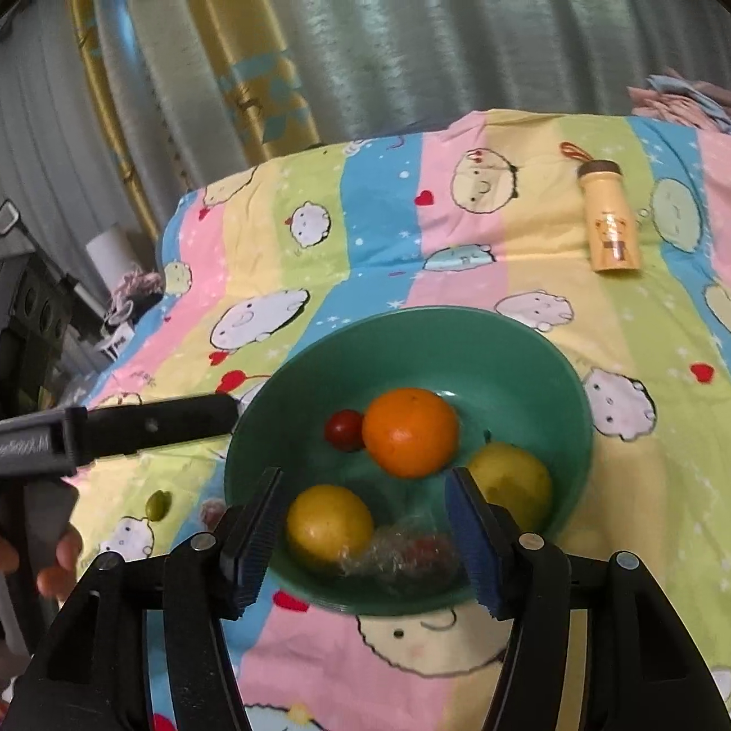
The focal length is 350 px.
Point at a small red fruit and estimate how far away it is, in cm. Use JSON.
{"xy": [345, 431], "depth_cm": 25.7}
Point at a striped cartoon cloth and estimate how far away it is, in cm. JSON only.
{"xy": [651, 461], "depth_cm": 17.4}
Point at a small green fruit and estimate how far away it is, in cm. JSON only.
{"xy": [158, 505], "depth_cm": 26.7}
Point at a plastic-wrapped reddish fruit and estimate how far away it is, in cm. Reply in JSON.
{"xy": [415, 554], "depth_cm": 16.7}
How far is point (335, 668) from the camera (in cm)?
14.7
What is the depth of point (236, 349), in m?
0.445
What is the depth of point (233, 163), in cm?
86.6
